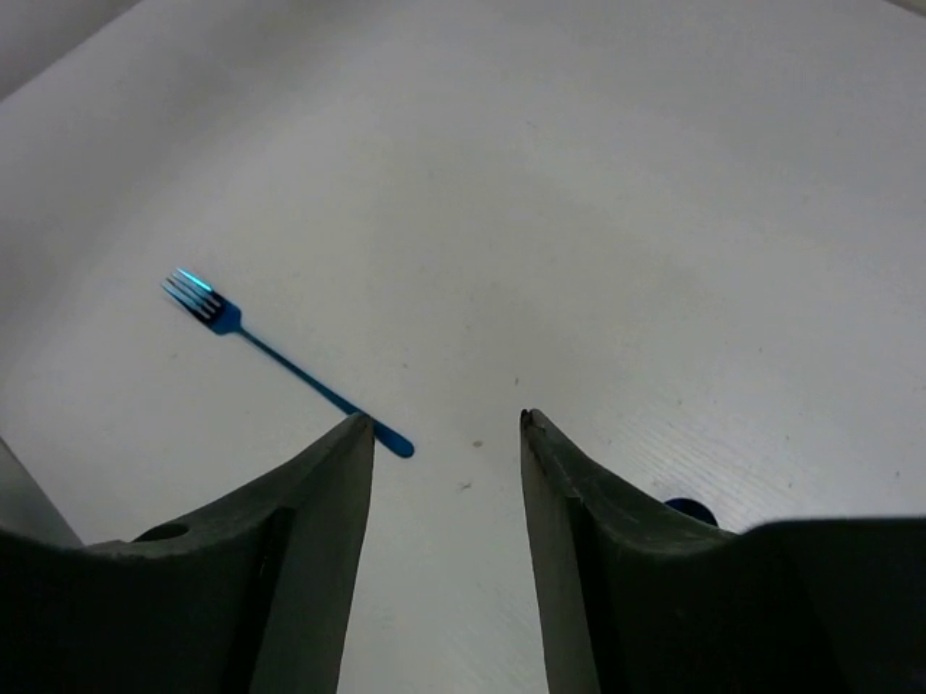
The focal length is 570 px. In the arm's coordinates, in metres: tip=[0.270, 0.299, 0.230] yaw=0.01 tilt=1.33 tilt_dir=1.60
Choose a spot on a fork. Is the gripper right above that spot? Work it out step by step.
Fork: pixel (194, 295)
Where the gripper would land: (490, 539)
Error right in the picture: about -0.202 m
Error up in the picture: about 0.163 m
Picture right, in the arm's axes = (cos(yaw), sin(yaw)) = (cos(0.01), sin(0.01)) = (1.000, 0.010)
Picture up, in the arm's axes = (-sin(yaw), cos(yaw)) = (-0.010, 1.000)
Move = error right * picture right + error up * picture up = -0.202 * (1.000, 0.010) + 0.163 * (-0.010, 1.000) = (-0.204, 0.161) m
New position = tip + move = (0.270, 0.299) + (-0.204, 0.161) = (0.066, 0.460) m
Length of the move = sqrt((-0.204)^2 + 0.161^2) = 0.260 m
Lined up (within 0.02 m)? 0.260 >= 0.02, so no
